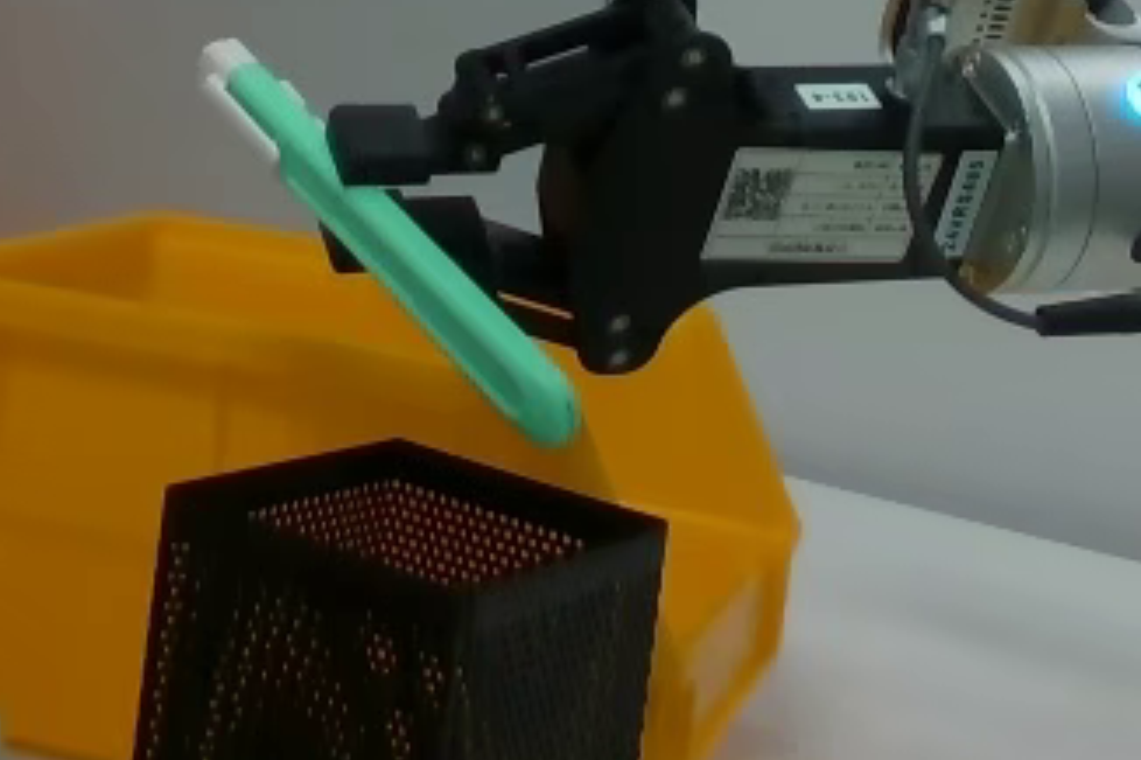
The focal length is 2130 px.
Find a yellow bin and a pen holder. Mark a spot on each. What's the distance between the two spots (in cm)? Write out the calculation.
Yellow bin: pixel (131, 358), depth ~ 52.5 cm
Pen holder: pixel (400, 639), depth ~ 37.5 cm
Gap across the image ~ 8.5 cm
Depth gap = 52.5 - 37.5 = 15.0 cm
Straight-line distance = sqrt(gap across the image**2 + depth gap**2) = sqrt(8.5**2 + 15.0**2) = 17.2 cm
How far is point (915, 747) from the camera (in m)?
0.632
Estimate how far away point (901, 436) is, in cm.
94.1
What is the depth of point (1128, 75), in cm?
51.1
